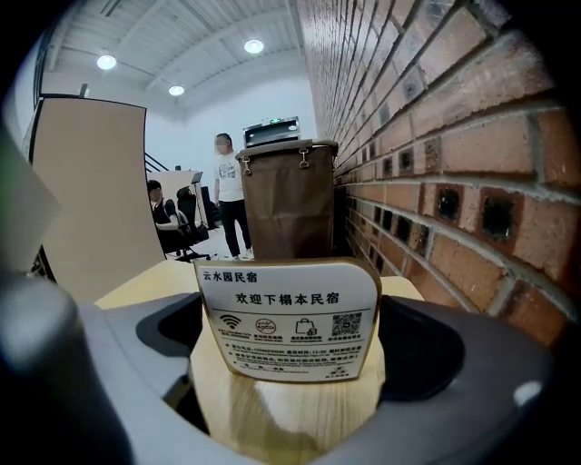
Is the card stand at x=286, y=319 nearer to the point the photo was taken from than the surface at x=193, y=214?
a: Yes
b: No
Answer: a
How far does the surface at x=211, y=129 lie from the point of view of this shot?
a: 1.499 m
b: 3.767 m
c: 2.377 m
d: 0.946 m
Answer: b
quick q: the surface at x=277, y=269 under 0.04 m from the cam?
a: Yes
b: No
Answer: b
